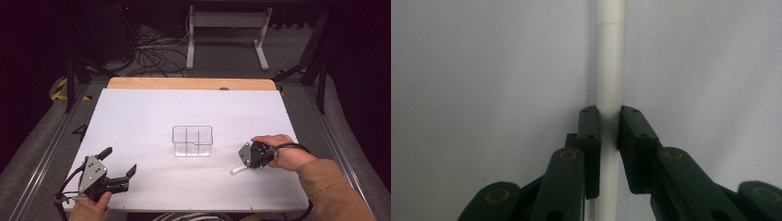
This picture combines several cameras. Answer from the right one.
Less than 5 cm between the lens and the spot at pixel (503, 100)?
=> no
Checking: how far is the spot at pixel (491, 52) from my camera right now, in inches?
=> 4 in
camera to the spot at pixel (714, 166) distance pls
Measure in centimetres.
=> 13 cm
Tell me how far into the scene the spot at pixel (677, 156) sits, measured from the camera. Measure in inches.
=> 3 in
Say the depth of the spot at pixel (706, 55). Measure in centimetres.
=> 11 cm
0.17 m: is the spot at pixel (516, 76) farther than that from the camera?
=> no
